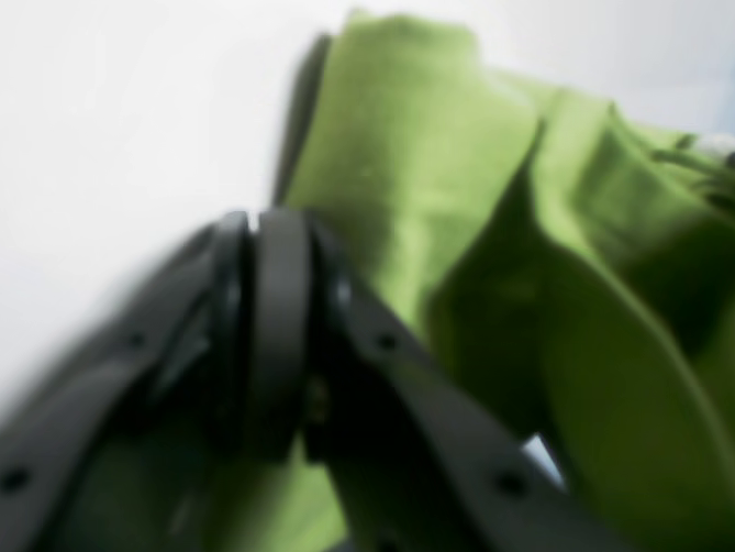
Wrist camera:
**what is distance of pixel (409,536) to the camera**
Roughly 74 millimeters

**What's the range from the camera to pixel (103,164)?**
Roughly 90 millimeters

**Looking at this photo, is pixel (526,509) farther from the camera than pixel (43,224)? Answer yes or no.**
No

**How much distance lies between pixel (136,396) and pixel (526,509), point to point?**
Roughly 48 millimeters

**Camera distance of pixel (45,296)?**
Roughly 87 millimeters

